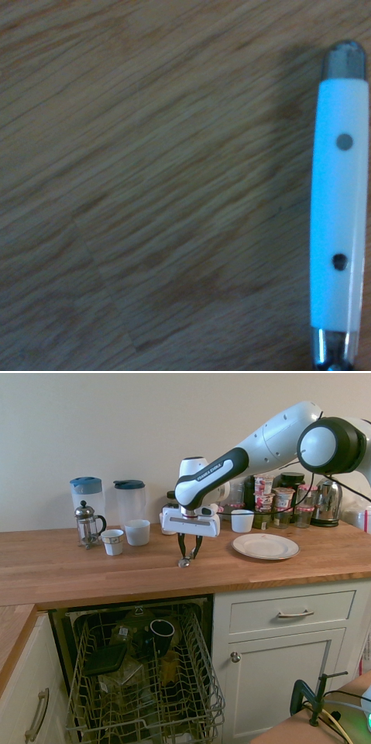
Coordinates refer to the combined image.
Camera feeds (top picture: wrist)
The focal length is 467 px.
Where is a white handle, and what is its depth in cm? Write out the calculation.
Position in the image: (339, 209)
Endpoints: (310, 204), (366, 207)
Size in pixels = sqrt((366 - 310)^2 + (207 - 204)^2) = 56 px
Actual size ≈ 1.5 cm
Depth = focal length * actual size / size in pixels = 467 * 1.5 / 56 = 12.5 cm
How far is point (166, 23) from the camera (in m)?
0.155
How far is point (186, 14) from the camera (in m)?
0.155
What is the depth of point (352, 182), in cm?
13.2
